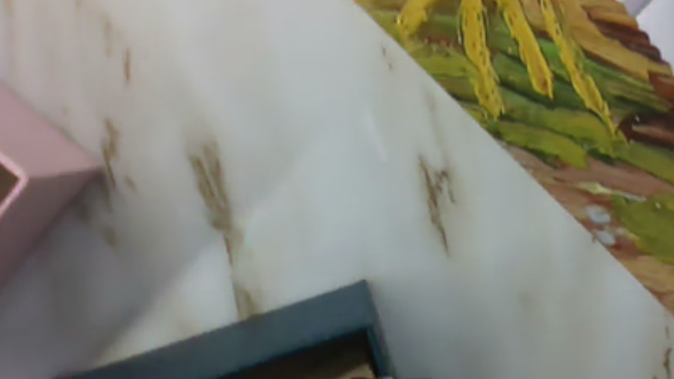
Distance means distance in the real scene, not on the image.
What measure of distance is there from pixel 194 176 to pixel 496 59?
5.46 inches

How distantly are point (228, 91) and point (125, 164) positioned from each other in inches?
2.10

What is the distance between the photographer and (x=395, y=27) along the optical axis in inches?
12.68

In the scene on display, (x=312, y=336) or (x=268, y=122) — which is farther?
(x=268, y=122)

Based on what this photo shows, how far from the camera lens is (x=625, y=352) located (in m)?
0.33

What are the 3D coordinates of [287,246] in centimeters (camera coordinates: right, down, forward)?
(-2.1, 2.5, 33.2)

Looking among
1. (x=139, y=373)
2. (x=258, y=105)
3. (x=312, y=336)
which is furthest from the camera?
(x=258, y=105)

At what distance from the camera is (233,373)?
0.26 metres

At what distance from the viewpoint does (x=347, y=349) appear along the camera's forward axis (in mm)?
333

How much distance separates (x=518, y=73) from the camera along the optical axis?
323mm

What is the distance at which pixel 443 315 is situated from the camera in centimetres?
33.3

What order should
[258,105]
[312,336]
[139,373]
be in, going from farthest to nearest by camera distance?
[258,105] > [139,373] > [312,336]

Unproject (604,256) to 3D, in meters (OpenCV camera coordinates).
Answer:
(0.117, 0.030, 0.329)

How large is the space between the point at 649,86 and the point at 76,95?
0.802 feet

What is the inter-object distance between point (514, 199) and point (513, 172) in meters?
0.01

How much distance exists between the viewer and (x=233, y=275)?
1.094 feet

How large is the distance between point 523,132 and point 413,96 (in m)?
0.05

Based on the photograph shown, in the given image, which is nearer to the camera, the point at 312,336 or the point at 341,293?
the point at 312,336

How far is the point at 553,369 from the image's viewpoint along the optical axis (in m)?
0.33

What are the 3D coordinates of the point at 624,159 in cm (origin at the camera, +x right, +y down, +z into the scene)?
(12.5, -1.3, 32.6)

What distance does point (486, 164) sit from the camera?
1.072 feet

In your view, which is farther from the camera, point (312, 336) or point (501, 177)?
point (501, 177)

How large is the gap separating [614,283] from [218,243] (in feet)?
0.57
